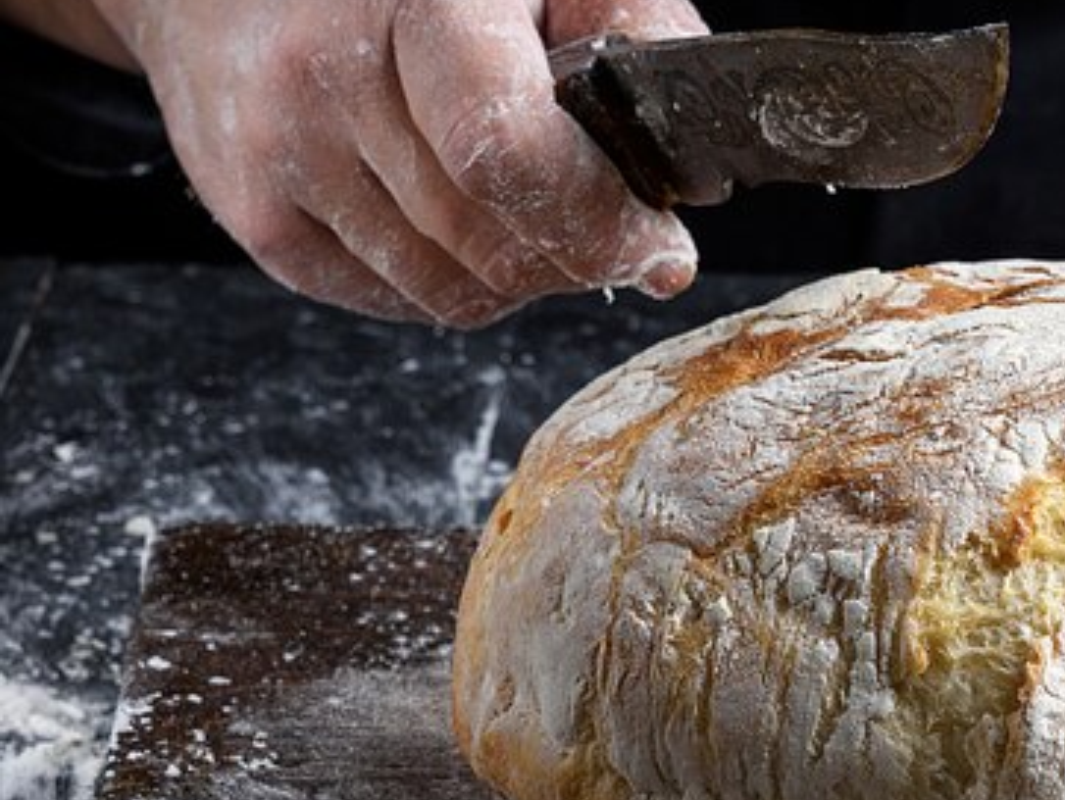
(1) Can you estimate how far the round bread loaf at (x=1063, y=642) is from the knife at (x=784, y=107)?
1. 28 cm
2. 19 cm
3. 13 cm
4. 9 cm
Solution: 3
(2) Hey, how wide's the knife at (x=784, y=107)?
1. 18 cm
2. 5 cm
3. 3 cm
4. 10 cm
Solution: 3
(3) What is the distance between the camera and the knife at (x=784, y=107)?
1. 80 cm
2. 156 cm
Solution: 1
